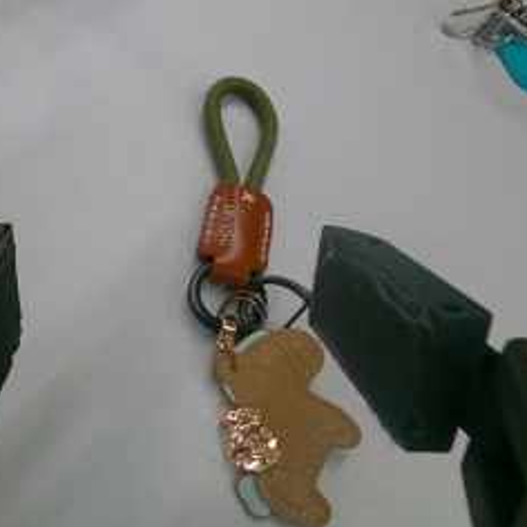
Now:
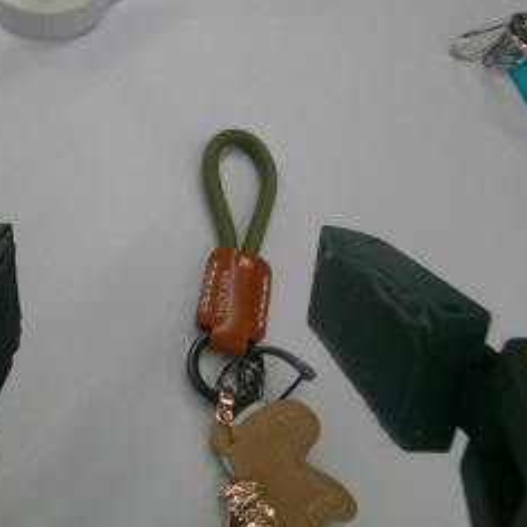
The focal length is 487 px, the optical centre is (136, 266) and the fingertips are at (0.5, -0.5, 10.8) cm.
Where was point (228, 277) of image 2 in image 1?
[231, 210]
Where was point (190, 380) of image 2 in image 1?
[192, 309]
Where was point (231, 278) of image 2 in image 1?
[233, 211]
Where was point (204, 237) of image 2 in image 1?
[205, 177]
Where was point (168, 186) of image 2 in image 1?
[169, 126]
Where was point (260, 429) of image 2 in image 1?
[262, 357]
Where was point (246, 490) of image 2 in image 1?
[249, 416]
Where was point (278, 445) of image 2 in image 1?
[281, 373]
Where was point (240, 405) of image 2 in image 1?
[242, 334]
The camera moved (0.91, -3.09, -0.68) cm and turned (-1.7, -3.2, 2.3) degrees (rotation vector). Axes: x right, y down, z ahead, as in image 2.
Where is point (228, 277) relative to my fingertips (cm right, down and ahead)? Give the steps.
Same point in image 1: (231, 210)
Lens distortion: small
Without the rotation = (231, 210) rotated by (1.7, 3.2, -2.3) degrees = (257, 190)
Shift in y = 190 - 277 = -87 px
Pixels from centre = 190 - 266 = -76 px
Depth = (focal length · move down - pixels from centre · move ahead) / shift = (487 · (-3.09) - (-76) · (-0.68)) / (-87) = (-1504.83 - 51.68) / (-87) = -1556.51 / (-87) = 17.9 cm
Right of the camera = (x - centre x) · depth / focal length = (228 - 136) · 17.9 / 487 = 3.4 cm
Down from the camera = (y - centre y) · depth / focal length = (277 - 266) · 17.9 / 487 = 0.4 cm
Offset = (right, down, depth) - fingertips = (3.4, 0.4, 17.9) - (0.5, -0.5, 10.8) = (2.9, 0.9, 7.1) cm
Would the fingertips close on that exact spot? no
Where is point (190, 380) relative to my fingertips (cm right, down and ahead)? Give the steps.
Same point in image 1: (192, 309)
Lens distortion: small
Without the rotation = (192, 309) rotated by (1.7, 3.2, -2.3) degrees = (221, 292)
Shift in y = 292 - 380 = -88 px
Pixels from centre = 292 - 266 = 26 px
Depth = (focal length · move down - pixels from centre · move ahead) / shift = (487 · (-3.09) - 26 · (-0.68)) / (-88) = (-1504.83 - (-17.68)) / (-88) = -1487.15 / (-88) = 16.9 cm
Right of the camera = (x - centre x) · depth / focal length = (190 - 136) · 16.9 / 487 = 1.9 cm
Down from the camera = (y - centre y) · depth / focal length = (380 - 266) · 16.9 / 487 = 4.0 cm
Offset = (right, down, depth) - fingertips = (1.9, 4.0, 16.9) - (0.5, -0.5, 10.8) = (1.4, 4.5, 6.1) cm
Would the fingertips close on that exact spot? no
